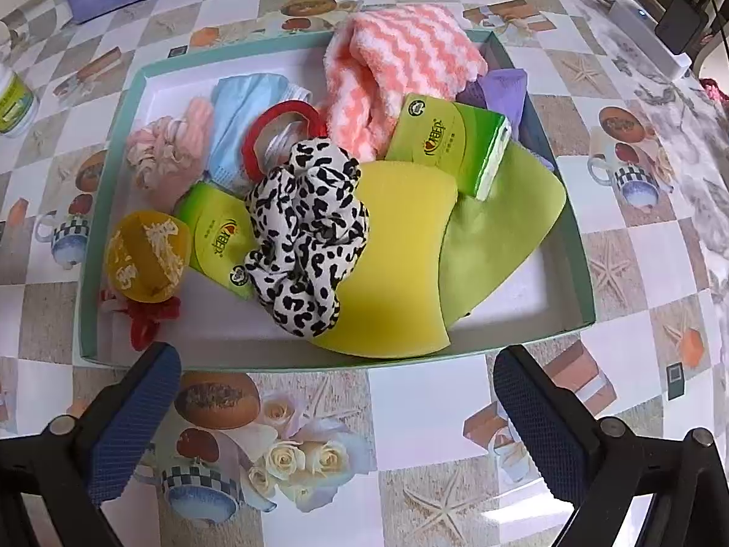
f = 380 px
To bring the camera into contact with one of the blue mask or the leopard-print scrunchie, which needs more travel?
the blue mask
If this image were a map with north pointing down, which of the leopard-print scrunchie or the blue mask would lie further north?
the leopard-print scrunchie
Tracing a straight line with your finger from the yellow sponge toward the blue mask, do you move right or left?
left
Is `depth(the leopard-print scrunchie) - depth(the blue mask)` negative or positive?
negative
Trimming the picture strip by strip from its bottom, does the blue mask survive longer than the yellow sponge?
yes
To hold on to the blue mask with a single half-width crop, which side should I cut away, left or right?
right
